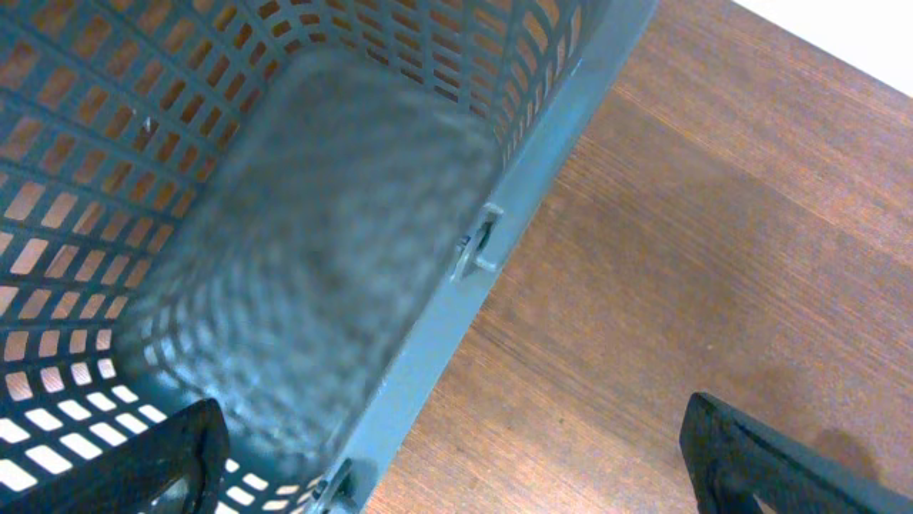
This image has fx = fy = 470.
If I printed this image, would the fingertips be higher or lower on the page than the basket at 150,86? Lower.
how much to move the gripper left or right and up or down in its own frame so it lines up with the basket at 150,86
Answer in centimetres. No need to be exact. 23 centimetres left, 4 centimetres up.
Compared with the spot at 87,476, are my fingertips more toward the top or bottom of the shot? Top.
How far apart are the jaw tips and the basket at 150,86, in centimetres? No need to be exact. Approximately 37 centimetres.
